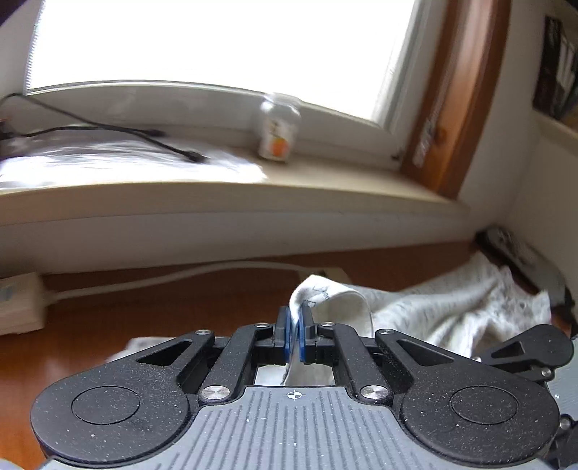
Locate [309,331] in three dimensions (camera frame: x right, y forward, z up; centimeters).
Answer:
(0.6, 10.7, -3.4)

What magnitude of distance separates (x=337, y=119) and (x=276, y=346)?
1.246 feet

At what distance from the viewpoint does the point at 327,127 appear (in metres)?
0.387

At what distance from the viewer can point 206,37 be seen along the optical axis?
25.8 cm

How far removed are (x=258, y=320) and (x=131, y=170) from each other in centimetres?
18.1

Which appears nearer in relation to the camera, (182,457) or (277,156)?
(182,457)

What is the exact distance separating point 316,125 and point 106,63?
0.312m

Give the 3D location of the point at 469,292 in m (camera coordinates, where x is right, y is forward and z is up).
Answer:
(0.279, 0.368, -0.071)

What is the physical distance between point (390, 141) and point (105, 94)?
0.462 m

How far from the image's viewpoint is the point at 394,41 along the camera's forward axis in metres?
0.366

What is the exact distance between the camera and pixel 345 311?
0.166 m

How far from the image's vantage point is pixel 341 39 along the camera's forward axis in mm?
335

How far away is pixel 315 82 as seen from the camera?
0.365 m

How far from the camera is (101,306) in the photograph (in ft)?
0.669

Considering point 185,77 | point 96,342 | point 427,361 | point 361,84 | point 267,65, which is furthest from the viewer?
point 361,84

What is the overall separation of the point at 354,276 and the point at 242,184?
203 mm

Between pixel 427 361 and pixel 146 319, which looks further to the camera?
pixel 146 319

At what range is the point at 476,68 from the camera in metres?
0.319

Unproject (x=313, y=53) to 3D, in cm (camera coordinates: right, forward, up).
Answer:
(2.9, 33.5, 29.3)

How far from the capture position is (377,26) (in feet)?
1.110

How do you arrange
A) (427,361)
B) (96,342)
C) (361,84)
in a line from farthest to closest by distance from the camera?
(361,84) → (96,342) → (427,361)

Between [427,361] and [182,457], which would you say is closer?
[182,457]

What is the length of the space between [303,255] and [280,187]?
139 millimetres
